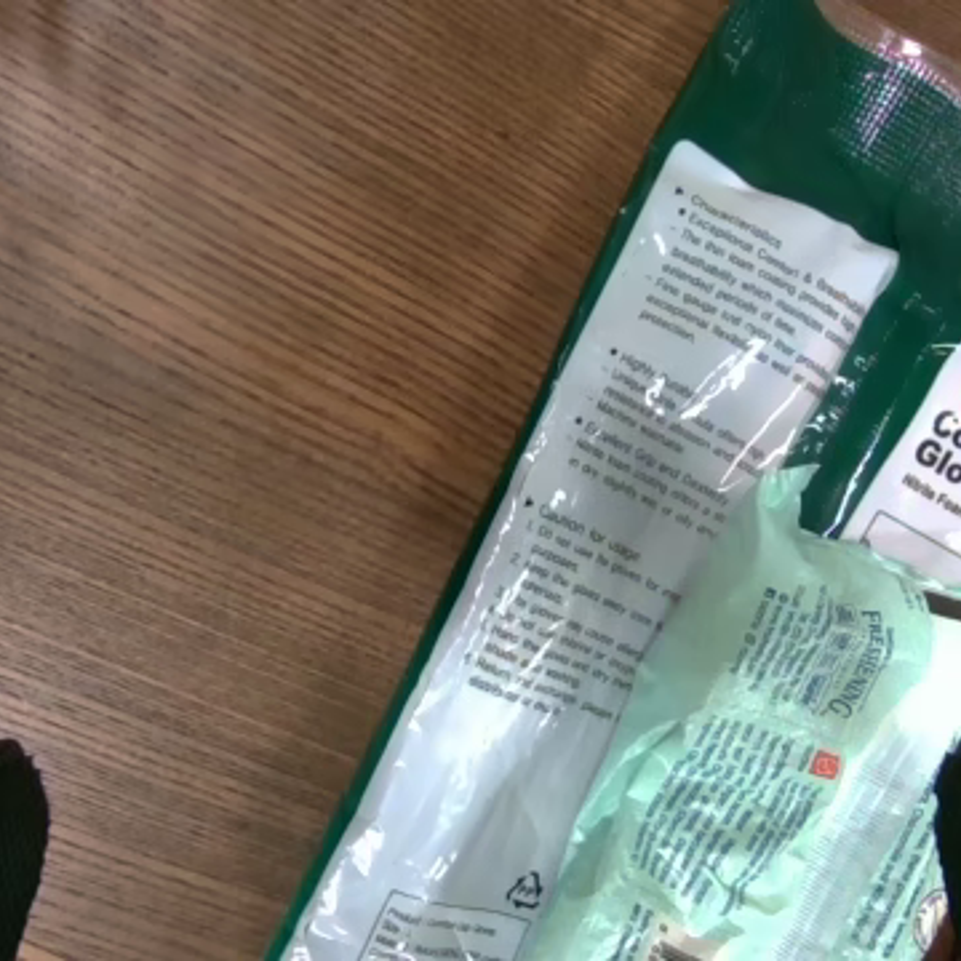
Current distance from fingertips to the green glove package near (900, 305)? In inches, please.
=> That's about 5.5 inches.
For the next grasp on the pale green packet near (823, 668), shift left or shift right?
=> Looks like right.
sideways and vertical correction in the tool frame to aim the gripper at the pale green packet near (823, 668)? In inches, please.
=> You'd move 2.3 inches right and 0.9 inches down.
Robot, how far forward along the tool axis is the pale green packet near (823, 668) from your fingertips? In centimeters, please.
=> 5.1 centimeters.
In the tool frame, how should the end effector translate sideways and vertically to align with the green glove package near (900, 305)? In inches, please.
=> Go 3.3 inches right and 1.0 inches up.
